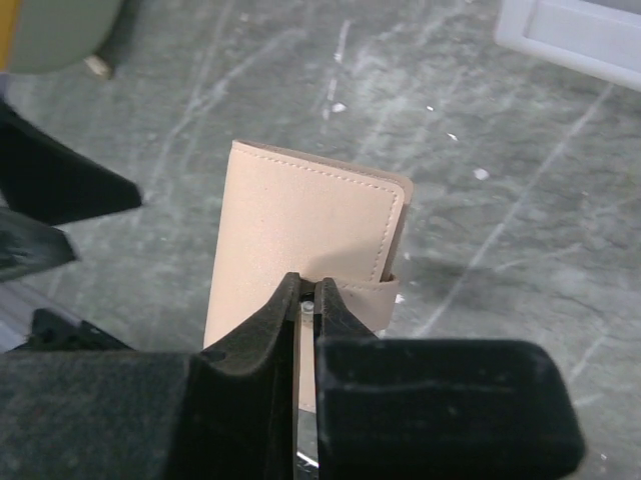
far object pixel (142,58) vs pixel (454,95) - pixel (142,58)
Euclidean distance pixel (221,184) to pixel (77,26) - 20.7 centimeters
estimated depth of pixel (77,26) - 36.1 centimeters
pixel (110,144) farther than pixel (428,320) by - 16.4 centimeters
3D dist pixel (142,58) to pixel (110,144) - 9.6 centimeters
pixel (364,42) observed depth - 27.7 centimeters
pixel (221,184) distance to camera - 33.8 centimeters
